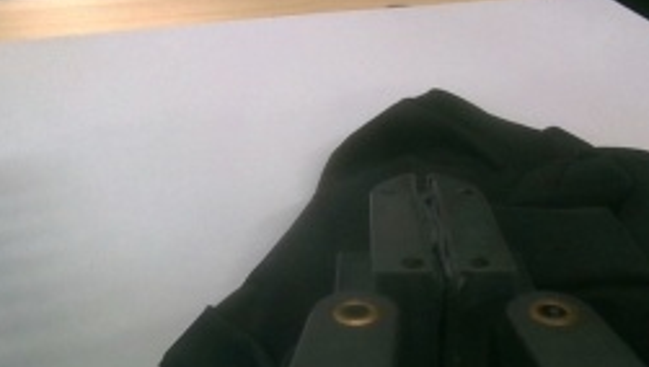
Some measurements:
How far do you reckon the spot at 205,267 is from the spot at 510,326? I need it in cm.
Answer: 18.8
What is the true 3D distance from the spot at 642,58 to the spot at 197,14? I need it in cm.
Answer: 39.0
Find out if the spot at 301,146 is farther than 80 cm from the camera
Answer: No
What's the z-distance of the spot at 642,58 from the camera? I need it in cm.
Answer: 48.8
between the spot at 319,89 and the spot at 510,326 which is further from camera
Answer: spot at 319,89
